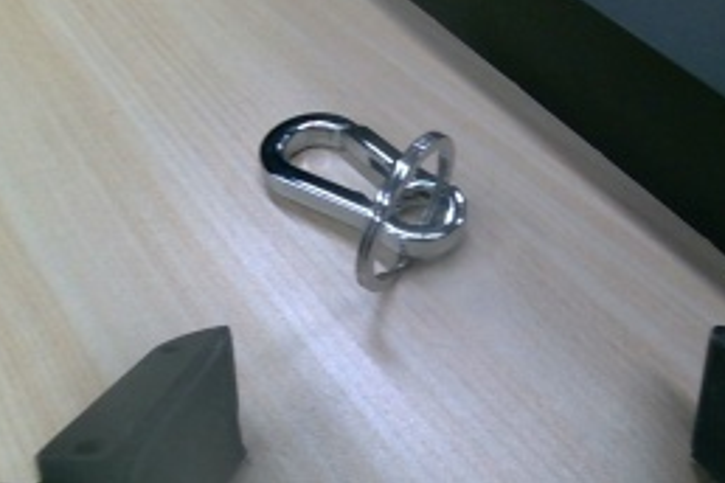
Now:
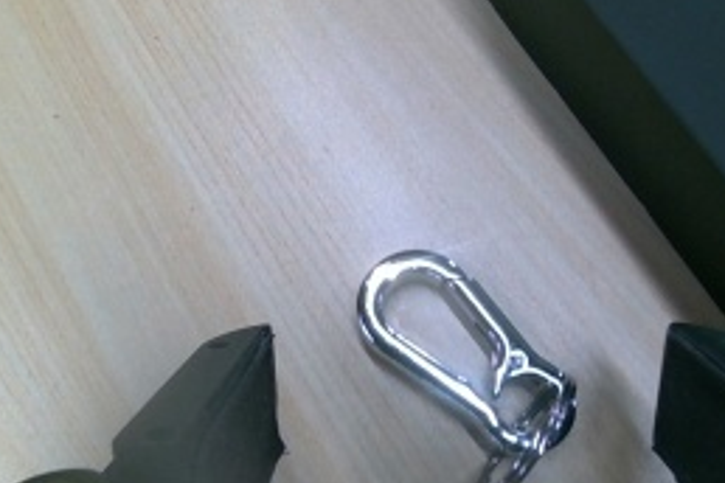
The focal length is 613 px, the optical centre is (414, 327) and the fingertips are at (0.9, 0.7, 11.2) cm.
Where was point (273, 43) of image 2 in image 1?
[191, 2]
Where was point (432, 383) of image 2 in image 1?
[329, 211]
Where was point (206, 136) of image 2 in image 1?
[131, 65]
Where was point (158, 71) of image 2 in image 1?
[90, 26]
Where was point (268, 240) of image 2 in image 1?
[181, 129]
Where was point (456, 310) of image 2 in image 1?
[352, 160]
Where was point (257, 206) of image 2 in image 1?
[171, 106]
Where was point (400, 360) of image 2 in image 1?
[299, 197]
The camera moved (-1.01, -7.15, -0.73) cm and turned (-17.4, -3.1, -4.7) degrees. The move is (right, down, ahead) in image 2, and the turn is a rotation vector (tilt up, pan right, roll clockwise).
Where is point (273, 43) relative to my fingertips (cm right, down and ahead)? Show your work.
Same point in image 1: (191, 2)
Lens distortion: small
Without the rotation = (191, 2) rotated by (17.4, 3.1, 4.7) degrees = (218, -305)
Parallax in y = -305 - 43 = -348 px
Pixels from centre = -305 - 327 = -632 px
Depth = (focal length × move down - pixels from centre × move ahead) / parallax = (613 × (-7.15) - (-632) × (-0.73)) / (-348) = (-4382.95 - 461.36) / (-348) = -4844.31 / (-348) = 13.9 cm
Right of the camera = (x - centre x) × depth / focal length = (273 - 414) × 13.9 / 613 = -3.2 cm
Down from the camera = (y - centre y) × depth / focal length = (43 - 327) × 13.9 / 613 = -6.4 cm
Offset = (right, down, depth) - fingertips = (-3.2, -6.4, 13.9) - (0.9, 0.7, 11.2) = (-4.1, -7.1, 2.7) cm
If I closed now, would that point be between the fingertips? no
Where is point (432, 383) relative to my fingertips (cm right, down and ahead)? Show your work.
Same point in image 1: (329, 211)
Lens distortion: small
Without the rotation = (329, 211) rotated by (17.4, 3.1, 4.7) degrees = (374, -5)
Parallax in y = -5 - 383 = -388 px
Pixels from centre = -5 - 327 = -332 px
Depth = (focal length × move down - pixels from centre × move ahead) / parallax = (613 × (-7.15) - (-332) × (-0.73)) / (-388) = (-4382.95 - 242.36) / (-388) = -4625.31 / (-388) = 11.9 cm
Right of the camera = (x - centre x) × depth / focal length = (432 - 414) × 11.9 / 613 = 0.3 cm
Down from the camera = (y - centre y) × depth / focal length = (383 - 327) × 11.9 / 613 = 1.1 cm
Offset = (right, down, depth) - fingertips = (0.3, 1.1, 11.9) - (0.9, 0.7, 11.2) = (-0.6, 0.4, 0.7) cm
If I closed now, would that point be between the fingertips? maybe
